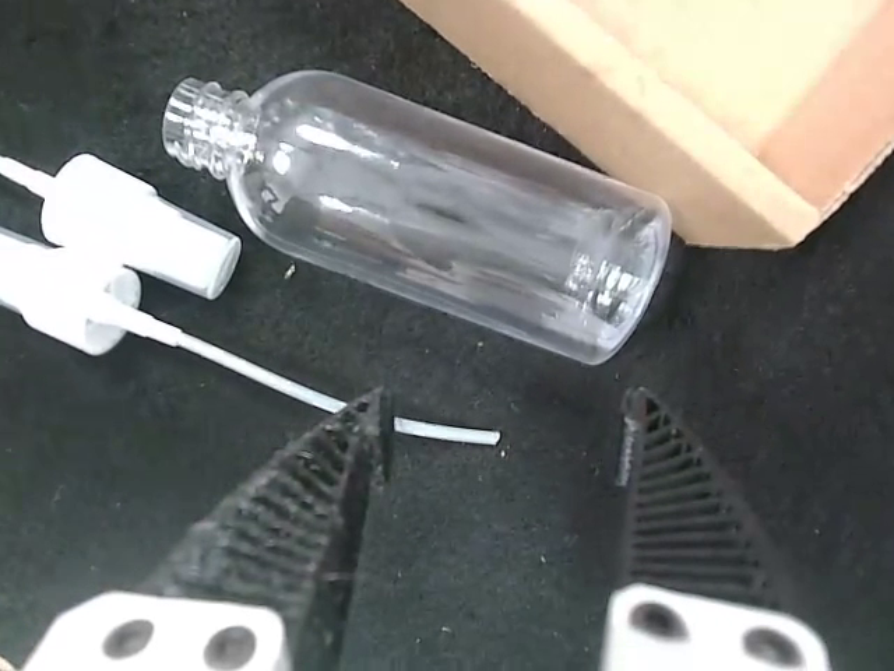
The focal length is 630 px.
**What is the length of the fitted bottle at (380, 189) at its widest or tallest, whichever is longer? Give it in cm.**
11 cm

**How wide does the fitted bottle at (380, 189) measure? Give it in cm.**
4 cm

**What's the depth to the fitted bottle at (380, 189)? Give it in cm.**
13 cm

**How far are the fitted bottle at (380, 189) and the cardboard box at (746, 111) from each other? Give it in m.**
0.10 m

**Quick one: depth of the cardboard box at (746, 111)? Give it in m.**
0.16 m

